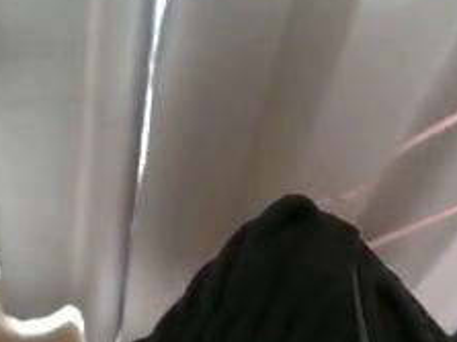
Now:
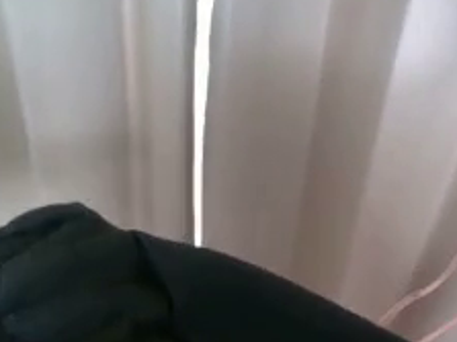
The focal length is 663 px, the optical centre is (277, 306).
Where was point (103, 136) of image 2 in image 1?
[56, 20]
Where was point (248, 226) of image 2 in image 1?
[200, 141]
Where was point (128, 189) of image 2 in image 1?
[80, 87]
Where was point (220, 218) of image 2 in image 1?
[171, 128]
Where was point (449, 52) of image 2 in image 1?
out of view
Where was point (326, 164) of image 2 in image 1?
[286, 85]
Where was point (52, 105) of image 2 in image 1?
out of view
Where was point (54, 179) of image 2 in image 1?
[0, 61]
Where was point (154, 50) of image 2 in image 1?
out of view
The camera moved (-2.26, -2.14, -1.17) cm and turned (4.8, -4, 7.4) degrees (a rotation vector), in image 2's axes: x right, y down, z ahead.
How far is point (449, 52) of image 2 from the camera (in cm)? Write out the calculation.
In image 1: out of view, so can't triangulate
Estimated depth: about 58.4 cm
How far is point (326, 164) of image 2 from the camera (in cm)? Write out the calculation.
In image 1: (286, 85)
Lens distortion: small
Without the rotation = (286, 85) rotated by (-4.8, 4, -7.4) degrees = (307, 142)
Shift in y = 142 - 164 = -22 px
Pixels from centre = 142 - 306 = -164 px
Depth = (focal length * move down - pixels from centre * move ahead) / shift = (663 * (-2.14) - (-164) * (-1.17)) / (-22) = (-1418.82 - 191.88) / (-22) = -1610.7 / (-22) = 73.2 cm
